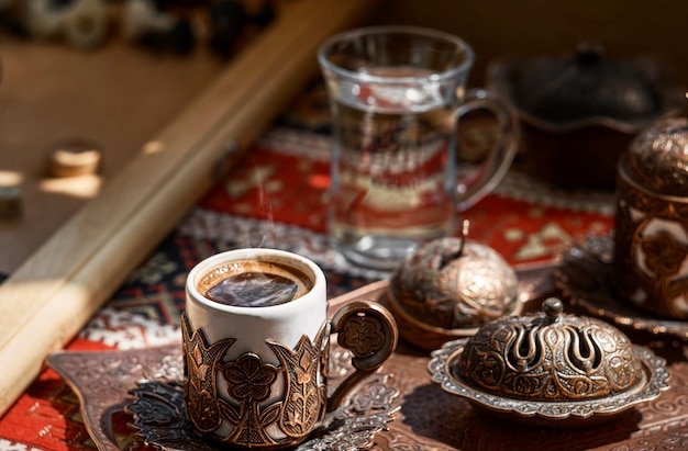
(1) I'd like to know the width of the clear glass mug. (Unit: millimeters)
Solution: 90 mm
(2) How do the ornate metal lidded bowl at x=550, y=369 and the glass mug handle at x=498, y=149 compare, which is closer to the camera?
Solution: the ornate metal lidded bowl
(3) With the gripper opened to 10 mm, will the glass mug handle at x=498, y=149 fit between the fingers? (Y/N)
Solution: N
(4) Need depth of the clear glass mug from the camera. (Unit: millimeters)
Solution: 842 mm
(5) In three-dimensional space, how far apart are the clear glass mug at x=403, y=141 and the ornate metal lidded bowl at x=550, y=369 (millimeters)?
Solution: 192 mm
